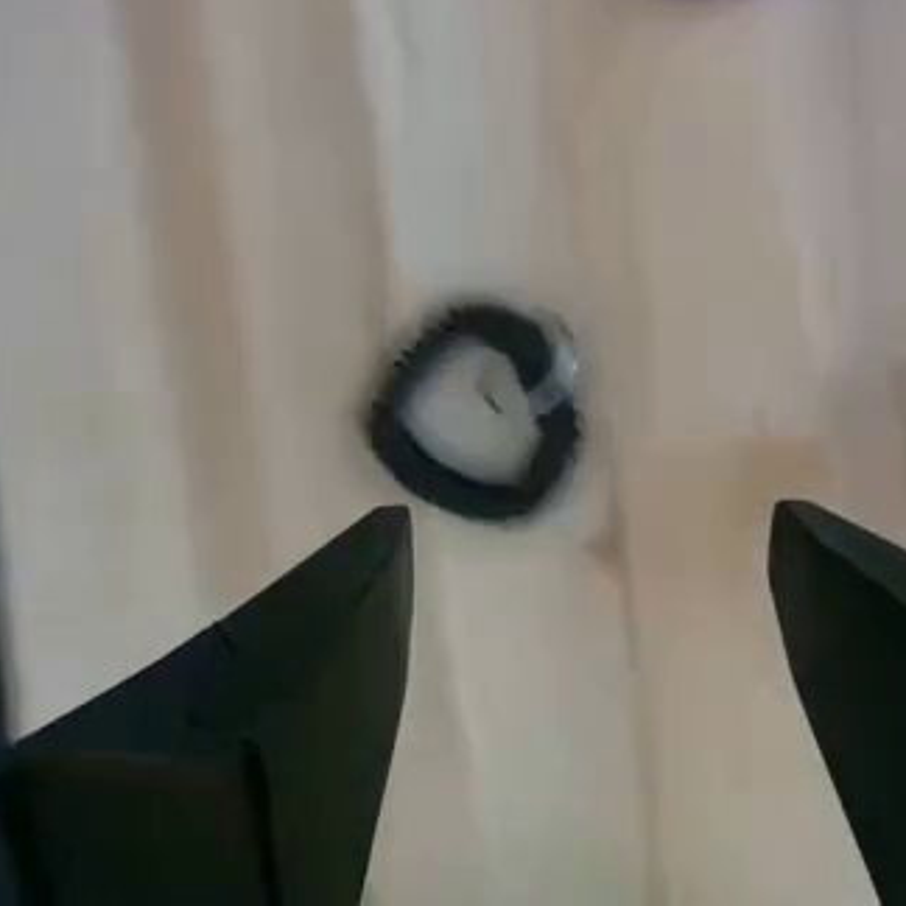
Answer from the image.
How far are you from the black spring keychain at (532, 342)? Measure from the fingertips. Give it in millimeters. 100 millimeters
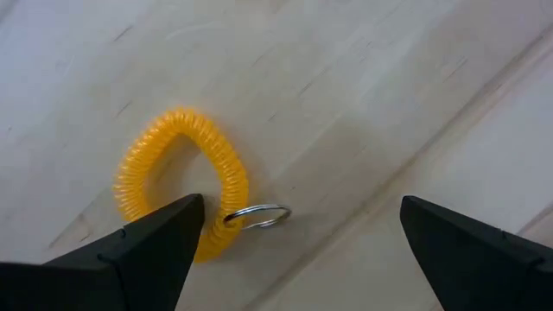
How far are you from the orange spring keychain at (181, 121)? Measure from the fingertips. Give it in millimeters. 56 millimeters
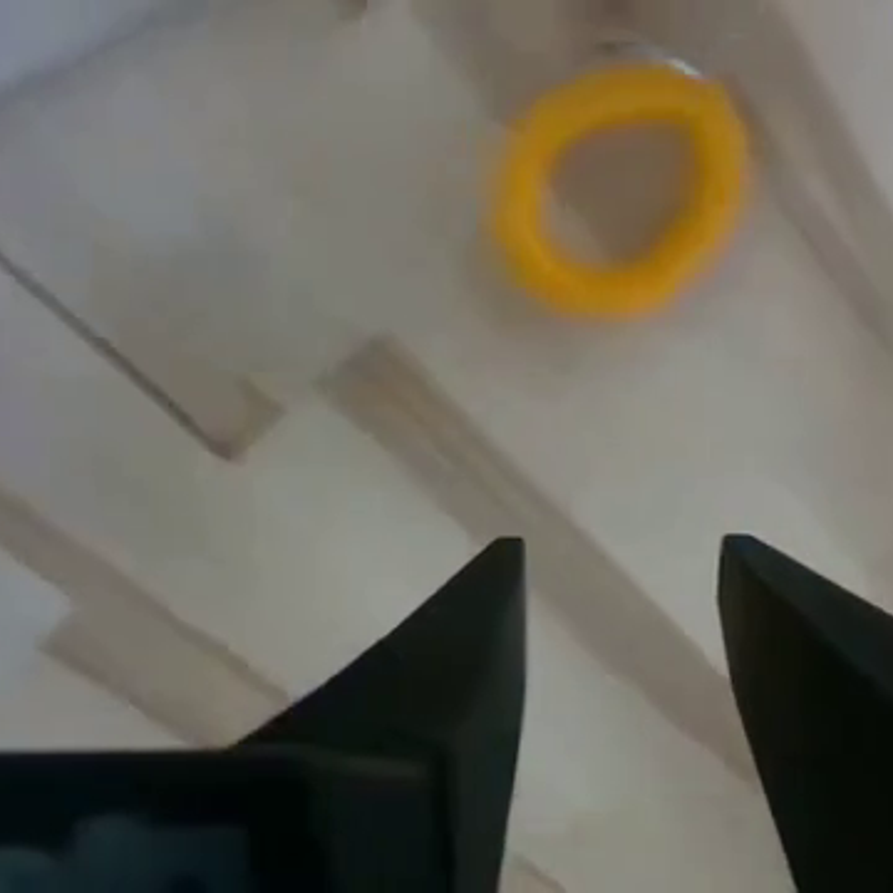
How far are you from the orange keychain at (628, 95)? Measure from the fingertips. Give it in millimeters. 100 millimeters
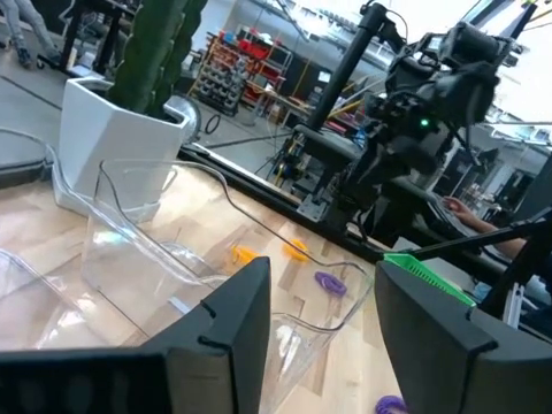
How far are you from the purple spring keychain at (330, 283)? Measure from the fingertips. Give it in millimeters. 404 millimeters
